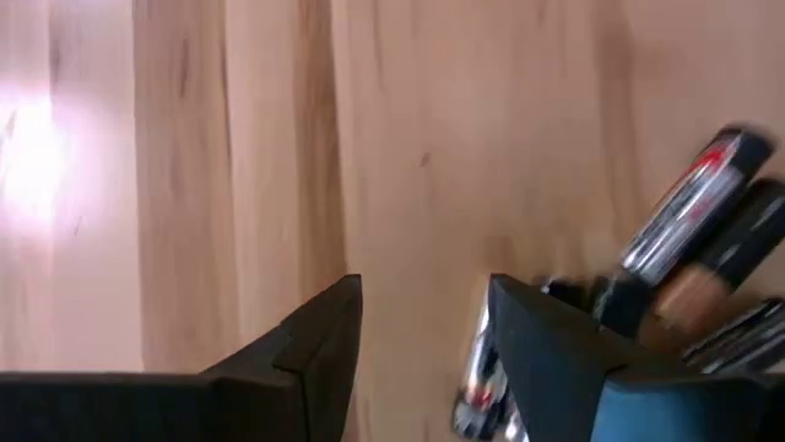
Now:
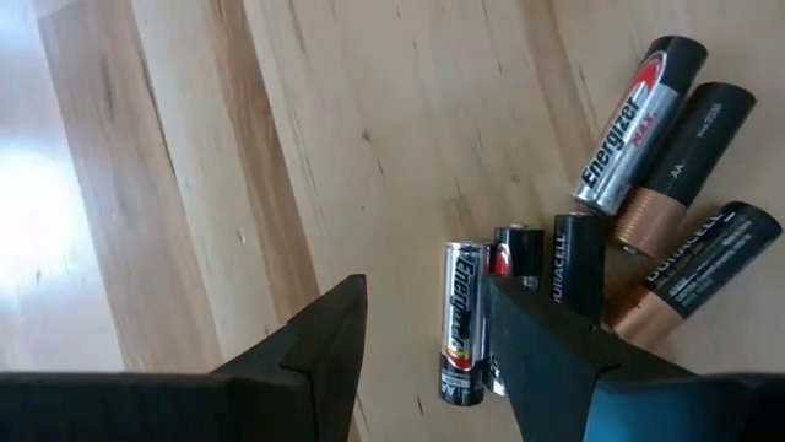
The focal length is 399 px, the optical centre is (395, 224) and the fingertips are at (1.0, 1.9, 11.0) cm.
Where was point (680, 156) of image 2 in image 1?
[734, 239]
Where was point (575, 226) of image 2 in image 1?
[617, 289]
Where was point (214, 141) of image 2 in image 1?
[275, 140]
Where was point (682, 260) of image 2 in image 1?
[719, 342]
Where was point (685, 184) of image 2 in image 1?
[736, 266]
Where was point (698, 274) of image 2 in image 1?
[734, 358]
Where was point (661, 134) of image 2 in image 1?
[716, 217]
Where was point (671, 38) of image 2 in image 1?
[741, 129]
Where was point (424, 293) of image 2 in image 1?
[452, 325]
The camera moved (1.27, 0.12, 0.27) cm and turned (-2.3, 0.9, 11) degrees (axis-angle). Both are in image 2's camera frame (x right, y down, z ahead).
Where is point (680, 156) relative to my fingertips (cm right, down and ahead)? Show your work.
Match in image 1: (734, 239)
Lens distortion: small
Corrected for the turn = (734, 239) rotated by (2.3, -0.9, -11) degrees = (719, 159)
Disparity in x = 719 - 680 = 39 px
Pixels from centre = 719 - 395 = 324 px
Depth = (focal length * move right - pixels from centre * move ahead) / disparity = (399 * 1.27 - 324 * 0.27) / 39 = (506.73 - 87.48) / 39 = 419.25 / 39 = 10.8 cm
Right of the camera = (x - centre x) * depth / focal length = (680 - 395) * 10.8 / 399 = 7.7 cm
Down from the camera = (y - centre y) * depth / focal length = (156 - 224) * 10.8 / 399 = -1.8 cm
Offset = (right, down, depth) - fingertips = (7.7, -1.8, 10.8) - (1.0, 1.9, 11.0) = (6.7, -3.7, -0.2) cm
Between the fingers? no
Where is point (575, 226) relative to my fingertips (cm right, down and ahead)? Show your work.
Match in image 1: (617, 289)
Lens distortion: small
Corrected for the turn = (617, 289) rotated by (2.3, -0.9, -11) degrees = (615, 230)
Disparity in x = 615 - 575 = 40 px
Pixels from centre = 615 - 395 = 220 px
Depth = (focal length * move right - pixels from centre * move ahead) / disparity = (399 * 1.27 - 220 * 0.27) / 40 = (506.73 - 59.4) / 40 = 447.33 / 40 = 11.2 cm
Right of the camera = (x - centre x) * depth / focal length = (575 - 395) * 11.2 / 399 = 5.1 cm
Down from the camera = (y - centre y) * depth / focal length = (226 - 224) * 11.2 / 399 = 0.1 cm
Offset = (right, down, depth) - fingertips = (5.1, 0.1, 11.2) - (1.0, 1.9, 11.0) = (4.1, -1.8, 0.2) cm
Between the fingers? maybe
